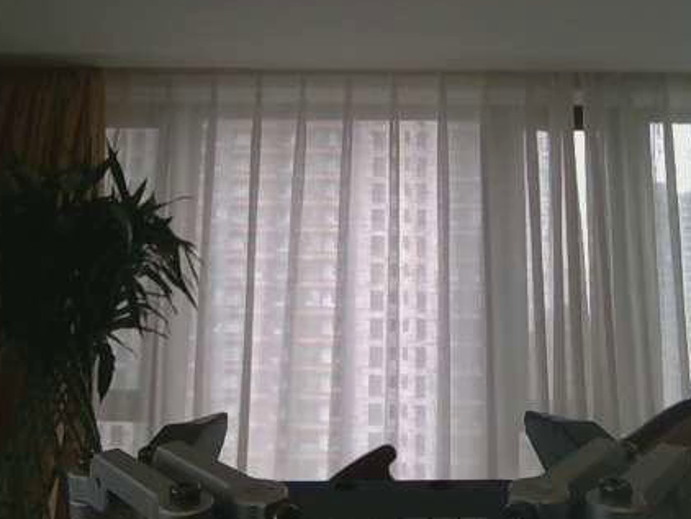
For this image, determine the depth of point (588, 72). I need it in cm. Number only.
272.4
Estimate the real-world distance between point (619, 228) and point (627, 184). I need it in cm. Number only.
19.1
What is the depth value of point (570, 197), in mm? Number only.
2613
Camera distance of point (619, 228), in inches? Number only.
102.4
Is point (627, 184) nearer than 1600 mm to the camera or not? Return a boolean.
false
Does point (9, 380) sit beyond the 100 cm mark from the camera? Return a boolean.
true
